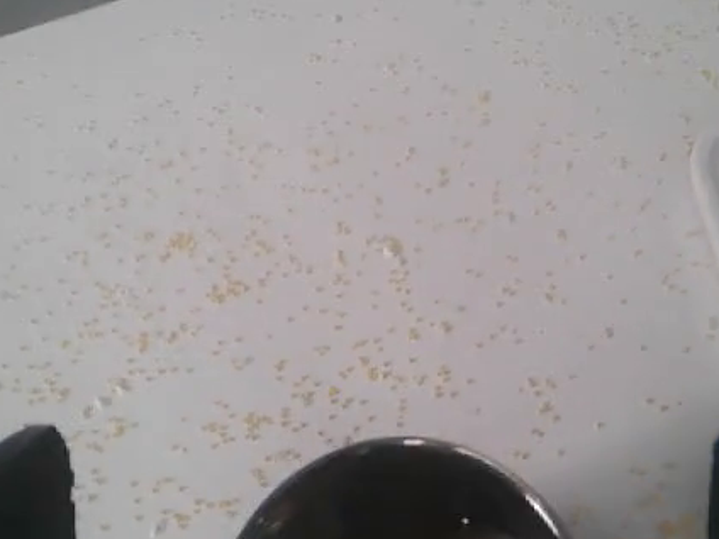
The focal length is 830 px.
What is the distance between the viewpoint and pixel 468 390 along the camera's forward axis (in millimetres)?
259

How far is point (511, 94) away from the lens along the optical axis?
333 mm

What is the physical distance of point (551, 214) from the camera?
29.5 cm

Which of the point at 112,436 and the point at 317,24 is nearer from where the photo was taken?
the point at 112,436

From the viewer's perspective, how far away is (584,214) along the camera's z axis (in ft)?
0.964

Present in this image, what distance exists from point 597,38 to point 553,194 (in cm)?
8.9

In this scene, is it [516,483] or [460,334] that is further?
[460,334]

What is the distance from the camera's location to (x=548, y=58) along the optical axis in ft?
1.127

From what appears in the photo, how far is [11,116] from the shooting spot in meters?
0.359

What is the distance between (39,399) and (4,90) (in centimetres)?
16.0

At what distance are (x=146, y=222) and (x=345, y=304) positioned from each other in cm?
8.6

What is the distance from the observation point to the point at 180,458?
0.842ft

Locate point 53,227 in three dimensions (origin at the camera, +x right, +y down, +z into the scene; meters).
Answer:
(-0.115, -0.016, 0.318)

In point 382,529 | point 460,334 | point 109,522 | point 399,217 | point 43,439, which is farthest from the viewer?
point 399,217

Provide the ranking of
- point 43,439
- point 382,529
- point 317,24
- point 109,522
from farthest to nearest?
point 317,24 → point 109,522 → point 382,529 → point 43,439

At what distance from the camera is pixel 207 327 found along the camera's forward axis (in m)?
0.283

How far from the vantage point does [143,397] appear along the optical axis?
0.889ft

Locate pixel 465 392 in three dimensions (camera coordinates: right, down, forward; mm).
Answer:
(33, 38, 258)

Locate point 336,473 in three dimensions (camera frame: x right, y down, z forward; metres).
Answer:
(-0.005, 0.043, 0.175)

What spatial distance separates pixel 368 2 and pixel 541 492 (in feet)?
0.777

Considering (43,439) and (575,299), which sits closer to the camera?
(43,439)

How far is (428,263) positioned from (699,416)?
98 mm
